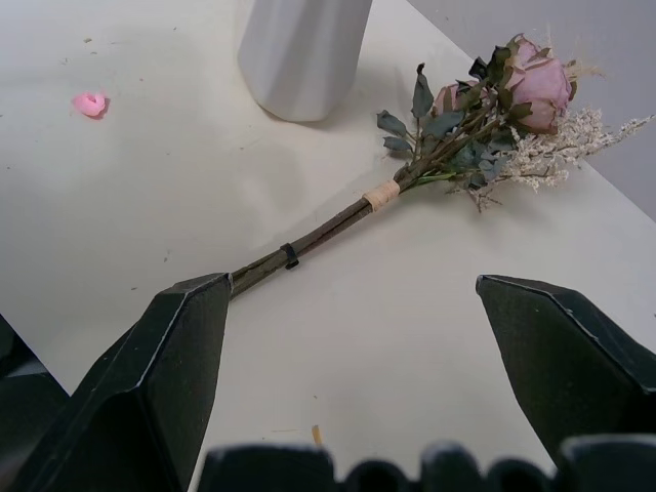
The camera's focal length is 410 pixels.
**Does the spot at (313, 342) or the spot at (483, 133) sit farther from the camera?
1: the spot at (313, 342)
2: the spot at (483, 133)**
2

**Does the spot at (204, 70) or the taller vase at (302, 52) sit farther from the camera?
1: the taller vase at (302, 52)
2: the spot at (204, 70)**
2

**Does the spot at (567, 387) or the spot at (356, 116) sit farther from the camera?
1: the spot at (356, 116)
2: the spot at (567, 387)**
1

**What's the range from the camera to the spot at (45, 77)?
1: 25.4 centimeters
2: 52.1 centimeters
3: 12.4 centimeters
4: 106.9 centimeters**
1

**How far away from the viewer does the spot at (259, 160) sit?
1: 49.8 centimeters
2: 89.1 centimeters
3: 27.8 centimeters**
3

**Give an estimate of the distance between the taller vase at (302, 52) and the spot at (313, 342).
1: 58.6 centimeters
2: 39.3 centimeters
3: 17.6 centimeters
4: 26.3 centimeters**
3

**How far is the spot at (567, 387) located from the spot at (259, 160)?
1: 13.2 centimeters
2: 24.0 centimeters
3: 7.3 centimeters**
2

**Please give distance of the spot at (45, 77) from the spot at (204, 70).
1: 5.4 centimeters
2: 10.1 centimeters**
2

